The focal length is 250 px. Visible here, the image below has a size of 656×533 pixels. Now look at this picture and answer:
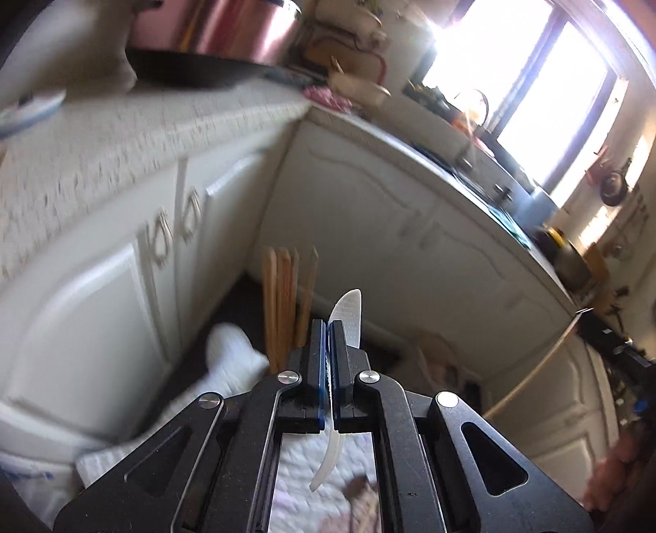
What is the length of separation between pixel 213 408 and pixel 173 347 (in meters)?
0.65

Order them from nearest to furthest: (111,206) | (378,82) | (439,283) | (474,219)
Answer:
(111,206)
(474,219)
(439,283)
(378,82)

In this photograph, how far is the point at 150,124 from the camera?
0.617 ft

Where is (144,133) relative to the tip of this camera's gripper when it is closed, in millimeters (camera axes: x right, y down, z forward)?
(-172, -164, 41)

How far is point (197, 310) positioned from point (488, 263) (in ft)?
3.00

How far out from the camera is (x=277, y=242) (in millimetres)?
895

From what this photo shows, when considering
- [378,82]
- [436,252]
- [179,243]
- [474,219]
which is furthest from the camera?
[378,82]

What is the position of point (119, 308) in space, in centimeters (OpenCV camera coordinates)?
(-29.0, 5.6, 26.8)

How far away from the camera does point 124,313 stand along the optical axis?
0.939ft

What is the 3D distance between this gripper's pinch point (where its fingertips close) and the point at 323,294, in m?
0.87

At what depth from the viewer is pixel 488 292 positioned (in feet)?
2.53

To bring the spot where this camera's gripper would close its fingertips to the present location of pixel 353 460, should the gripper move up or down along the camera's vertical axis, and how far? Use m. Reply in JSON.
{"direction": "down", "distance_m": 0.245}

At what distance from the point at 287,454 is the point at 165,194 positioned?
0.38 metres

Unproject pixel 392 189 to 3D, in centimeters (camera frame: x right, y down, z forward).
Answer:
(19.0, -22.1, 66.6)

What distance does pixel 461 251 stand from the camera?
717mm

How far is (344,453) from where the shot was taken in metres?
0.29

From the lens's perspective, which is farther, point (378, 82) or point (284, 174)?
point (378, 82)

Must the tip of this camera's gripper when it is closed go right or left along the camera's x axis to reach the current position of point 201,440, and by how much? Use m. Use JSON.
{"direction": "left", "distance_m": 0.033}

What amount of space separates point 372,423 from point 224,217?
54.4cm

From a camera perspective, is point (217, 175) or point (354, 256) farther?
point (354, 256)

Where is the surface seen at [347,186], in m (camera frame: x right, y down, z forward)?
(0.068, -0.234, 0.700)

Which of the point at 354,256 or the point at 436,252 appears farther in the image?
the point at 354,256

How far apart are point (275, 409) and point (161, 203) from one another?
0.32 metres

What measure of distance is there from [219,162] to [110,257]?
0.766 feet

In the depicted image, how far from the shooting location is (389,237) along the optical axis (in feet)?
2.50

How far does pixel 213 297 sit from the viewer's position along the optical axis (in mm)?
768

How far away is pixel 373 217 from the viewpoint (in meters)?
0.74
